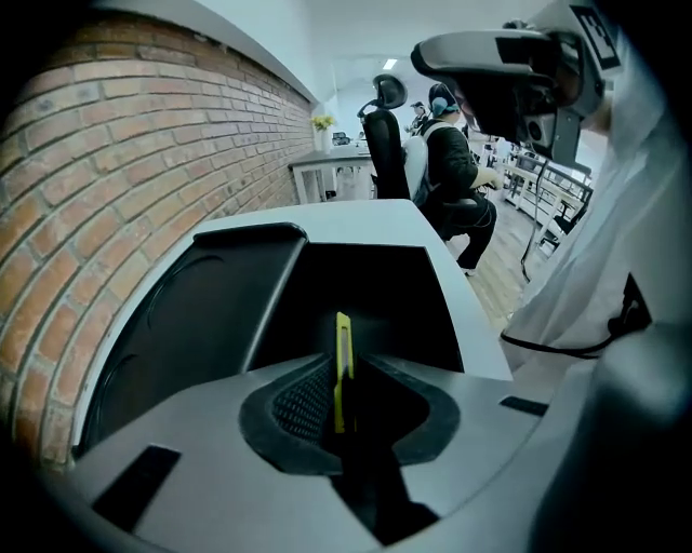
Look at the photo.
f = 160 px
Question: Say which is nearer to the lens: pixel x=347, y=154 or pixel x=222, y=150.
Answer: pixel x=222, y=150

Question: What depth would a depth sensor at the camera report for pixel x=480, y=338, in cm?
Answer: 12.8

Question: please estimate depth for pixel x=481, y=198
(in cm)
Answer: 68.0

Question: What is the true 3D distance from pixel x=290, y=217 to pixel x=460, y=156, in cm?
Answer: 78.6

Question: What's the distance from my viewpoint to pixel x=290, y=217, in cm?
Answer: 33.9

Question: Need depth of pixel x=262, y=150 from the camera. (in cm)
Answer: 73.2

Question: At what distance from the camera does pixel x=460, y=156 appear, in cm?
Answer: 55.2

